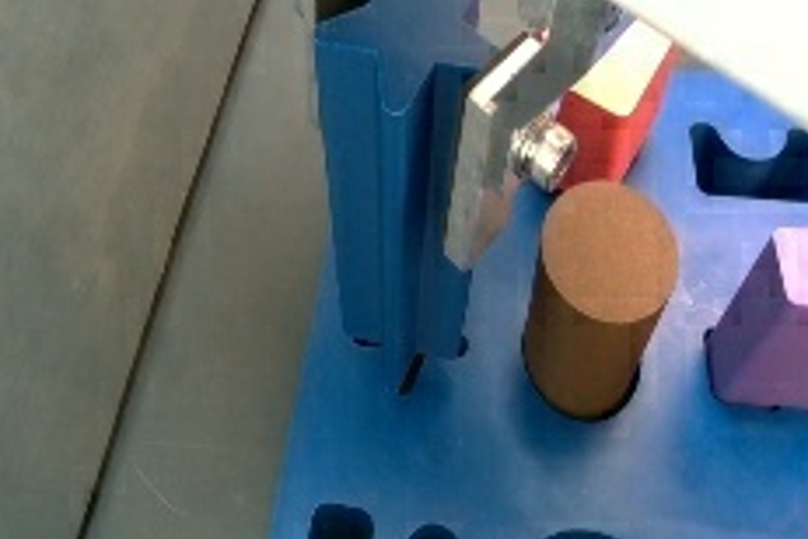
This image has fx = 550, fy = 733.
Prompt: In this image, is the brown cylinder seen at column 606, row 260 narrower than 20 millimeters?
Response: nope

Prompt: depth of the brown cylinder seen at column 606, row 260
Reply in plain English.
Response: The brown cylinder seen at column 606, row 260 sits 0.165 meters from the camera.

